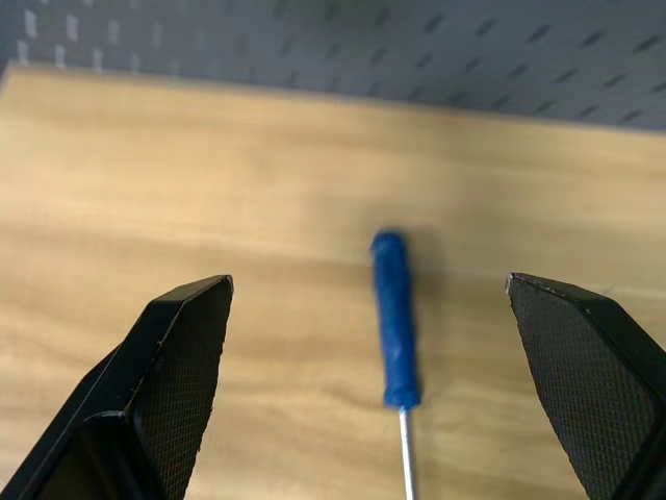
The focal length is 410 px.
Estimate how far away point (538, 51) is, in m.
0.20
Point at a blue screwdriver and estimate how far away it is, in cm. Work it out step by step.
Location: (395, 318)
Edges: (384, 366), (415, 364)
Size in the image = sqrt((415 - 384)^2 + (366 - 364)^2) = 31 px
Actual size ≈ 1.4 cm
Depth = focal length * actual size / size in the image = 410 * 1.4 / 31 = 18.5 cm
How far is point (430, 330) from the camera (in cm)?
19.8
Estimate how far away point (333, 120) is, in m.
0.24
